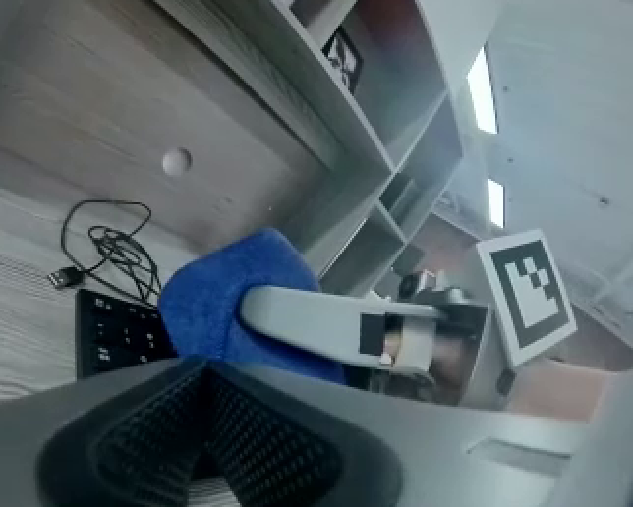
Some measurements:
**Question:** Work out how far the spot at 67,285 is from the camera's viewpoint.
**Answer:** 17.8 cm

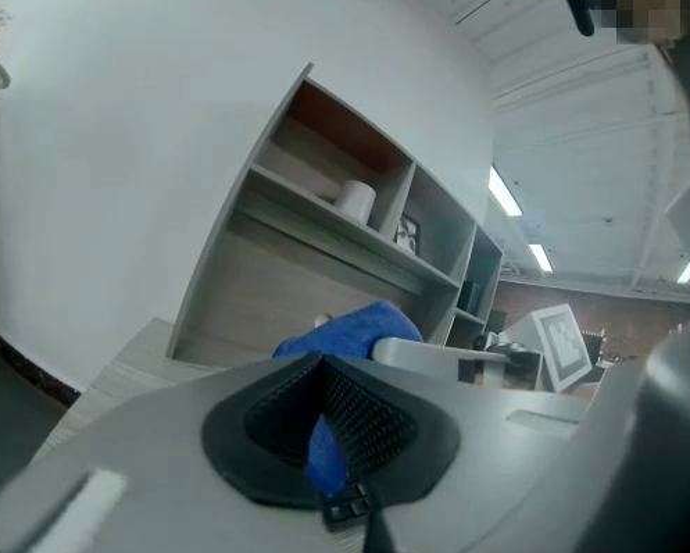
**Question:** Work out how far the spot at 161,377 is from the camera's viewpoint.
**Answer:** 21.7 cm

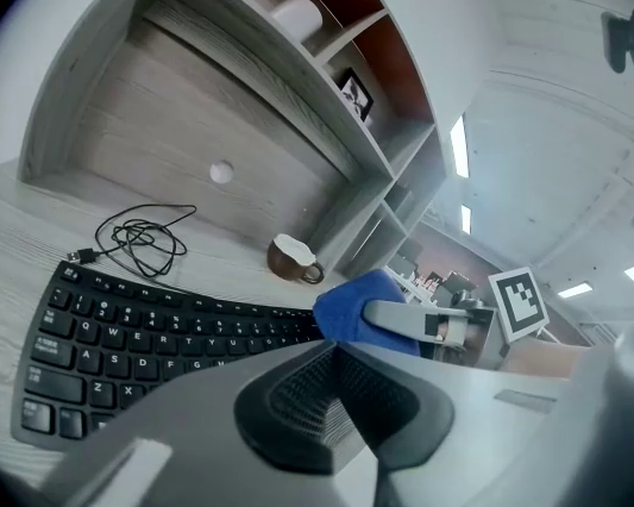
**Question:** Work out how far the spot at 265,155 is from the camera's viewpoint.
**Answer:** 36.7 cm

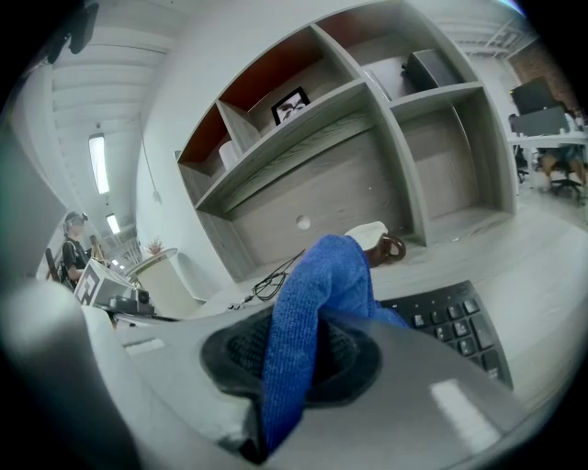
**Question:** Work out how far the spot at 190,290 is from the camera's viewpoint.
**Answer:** 148.0 cm

